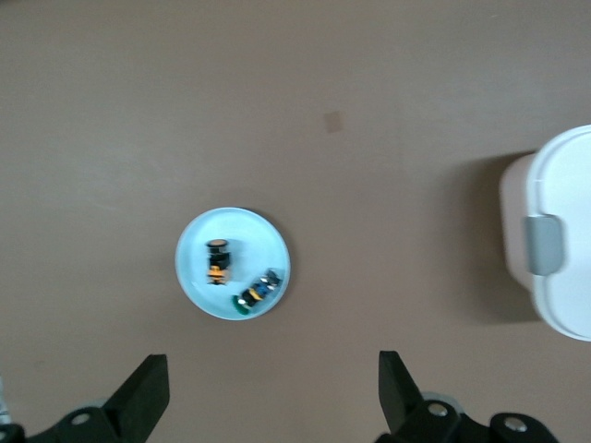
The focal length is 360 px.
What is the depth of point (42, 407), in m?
0.677
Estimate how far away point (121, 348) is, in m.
0.642
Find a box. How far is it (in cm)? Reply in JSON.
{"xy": [553, 250], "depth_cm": 38.6}
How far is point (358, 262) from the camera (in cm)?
56.9
